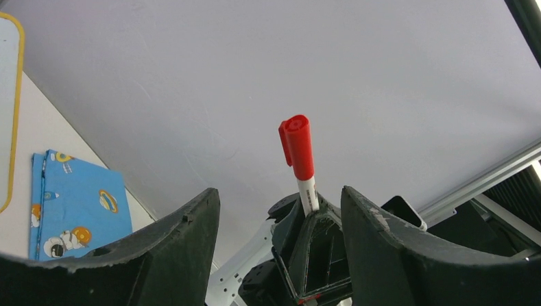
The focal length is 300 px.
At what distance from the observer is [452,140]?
68.8 cm

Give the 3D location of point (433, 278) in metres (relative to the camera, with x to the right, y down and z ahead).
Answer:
(0.030, 0.023, 0.053)

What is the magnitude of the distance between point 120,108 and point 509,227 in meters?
5.29

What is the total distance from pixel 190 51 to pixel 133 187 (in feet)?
1.28

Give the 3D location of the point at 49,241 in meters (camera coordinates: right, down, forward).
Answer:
(-0.362, 0.146, 0.495)

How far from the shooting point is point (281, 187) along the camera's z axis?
76.3 cm

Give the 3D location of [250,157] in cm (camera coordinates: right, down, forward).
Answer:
(-4.9, 1.2, 75.1)

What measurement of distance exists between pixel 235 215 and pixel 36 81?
23.54 inches

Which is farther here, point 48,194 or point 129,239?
point 48,194

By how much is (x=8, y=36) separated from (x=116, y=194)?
0.38m

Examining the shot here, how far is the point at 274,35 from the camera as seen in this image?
669 mm

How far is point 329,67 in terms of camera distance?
0.67 m

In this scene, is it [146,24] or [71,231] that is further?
[146,24]

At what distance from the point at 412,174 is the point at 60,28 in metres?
0.92

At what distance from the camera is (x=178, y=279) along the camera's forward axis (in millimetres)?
91

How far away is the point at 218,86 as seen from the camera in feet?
2.34

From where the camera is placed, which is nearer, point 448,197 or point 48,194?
point 48,194

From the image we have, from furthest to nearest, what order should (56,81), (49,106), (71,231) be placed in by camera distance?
1. (56,81)
2. (49,106)
3. (71,231)

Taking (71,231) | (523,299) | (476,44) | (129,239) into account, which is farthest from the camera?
(476,44)

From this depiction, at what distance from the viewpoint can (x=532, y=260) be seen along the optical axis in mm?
35

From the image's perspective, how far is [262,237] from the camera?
560mm

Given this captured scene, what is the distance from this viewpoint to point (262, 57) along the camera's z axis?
68.5cm

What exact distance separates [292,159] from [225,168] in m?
0.63
